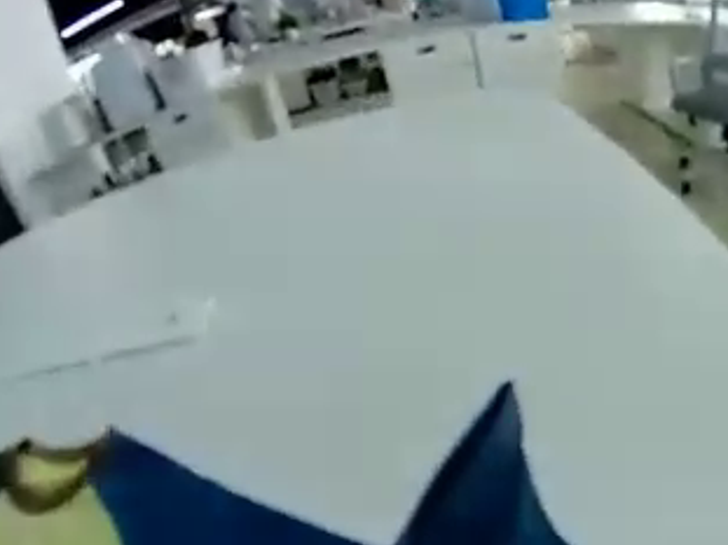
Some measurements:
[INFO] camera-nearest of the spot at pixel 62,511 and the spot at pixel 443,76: the spot at pixel 62,511
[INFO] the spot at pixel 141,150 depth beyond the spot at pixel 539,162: 2.357 m
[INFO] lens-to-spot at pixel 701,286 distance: 0.308 m
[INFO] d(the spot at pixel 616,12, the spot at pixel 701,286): 2.675 m
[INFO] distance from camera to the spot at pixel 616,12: 2.211 m
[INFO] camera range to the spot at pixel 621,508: 0.195 m
